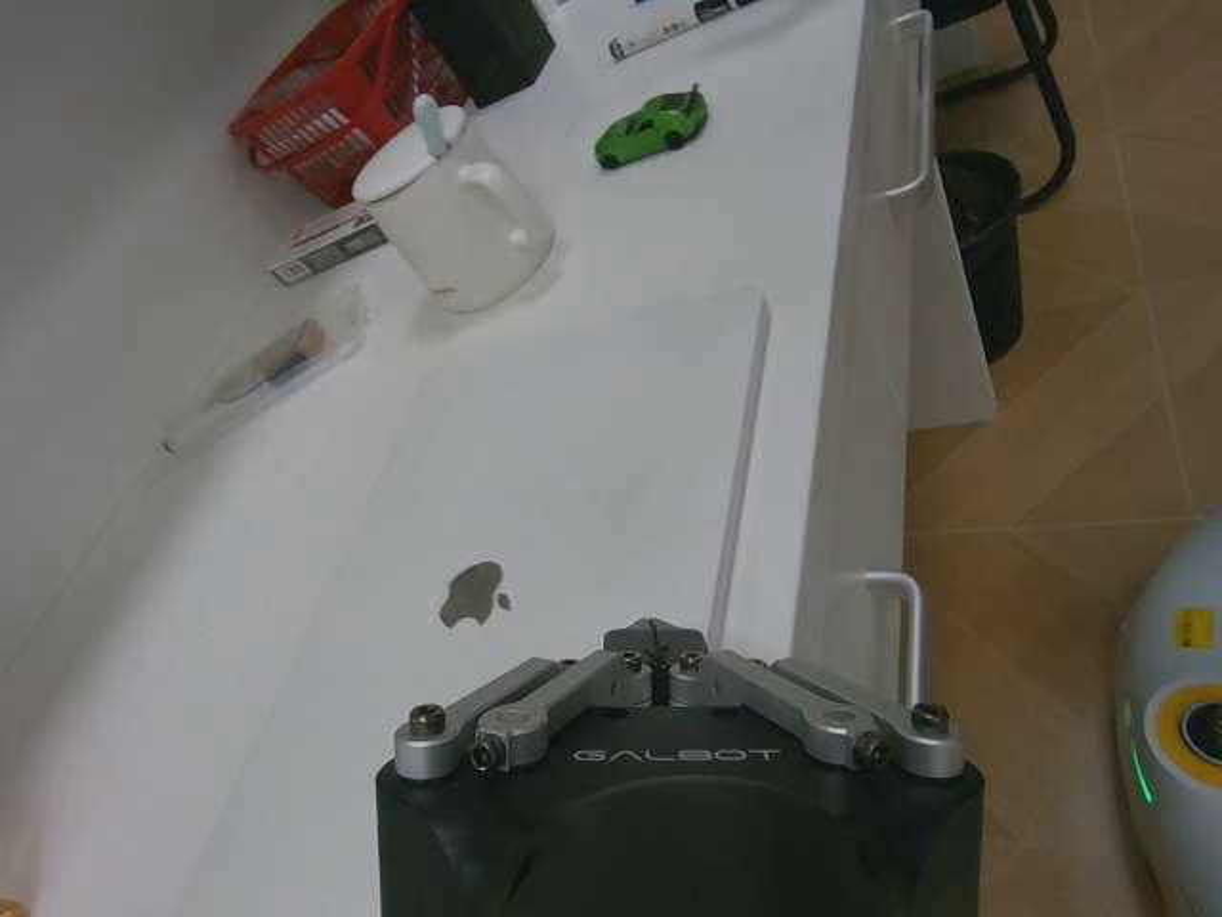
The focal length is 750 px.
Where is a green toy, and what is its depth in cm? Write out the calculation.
Pixel: (669, 123)
Endpoints: (596, 146), (707, 109)
Span in pixels = sqrt((707 - 596)^2 + (146 - 109)^2) = 117 px
Actual span: about 7.8 cm
Distance = focal length * actual span / span in pixels = 750 * 7.8 / 117 = 50.0 cm
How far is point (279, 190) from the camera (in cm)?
76.2
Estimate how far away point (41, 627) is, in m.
0.548
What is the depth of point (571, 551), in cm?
30.5
